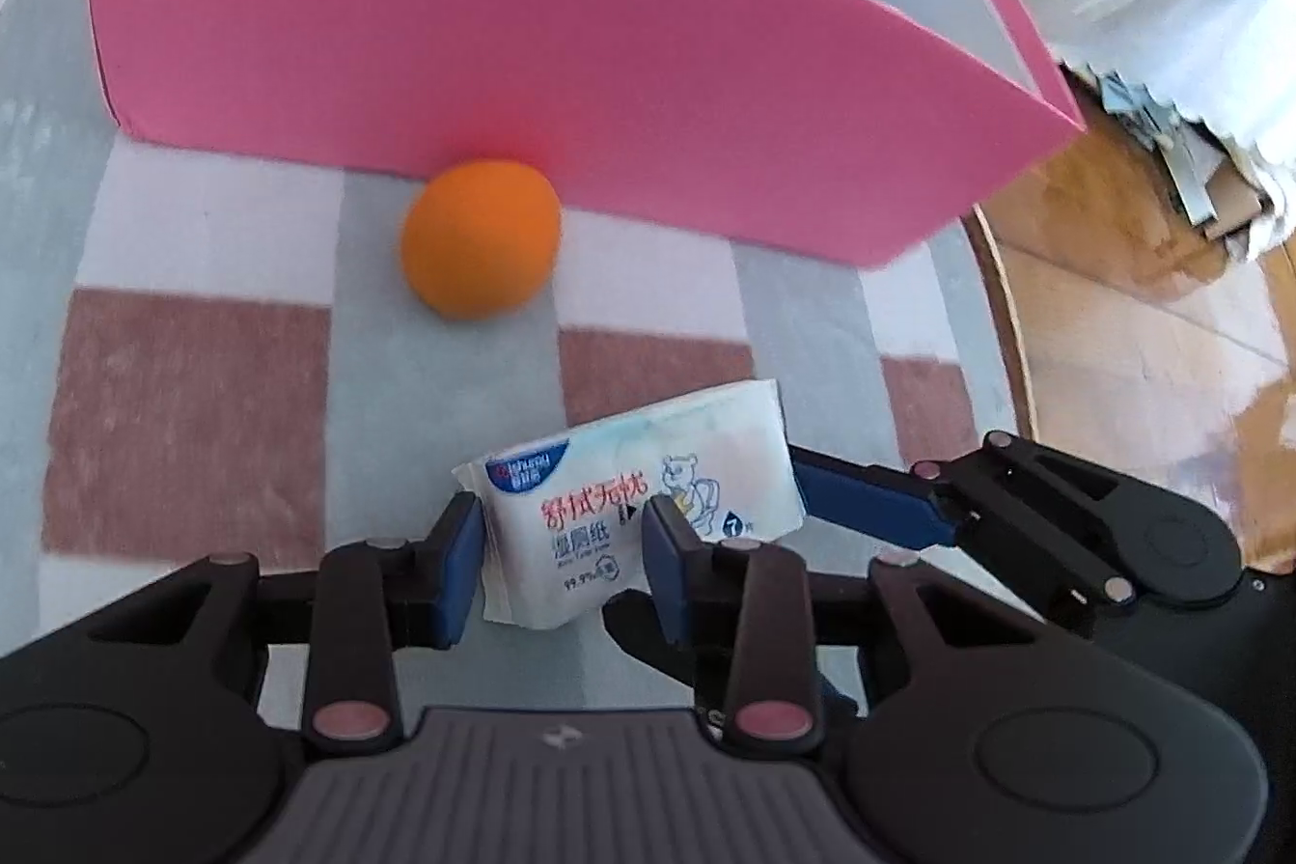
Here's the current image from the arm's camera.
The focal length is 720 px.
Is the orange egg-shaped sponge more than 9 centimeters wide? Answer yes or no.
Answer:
no
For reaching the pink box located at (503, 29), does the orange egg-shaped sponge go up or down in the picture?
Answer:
up
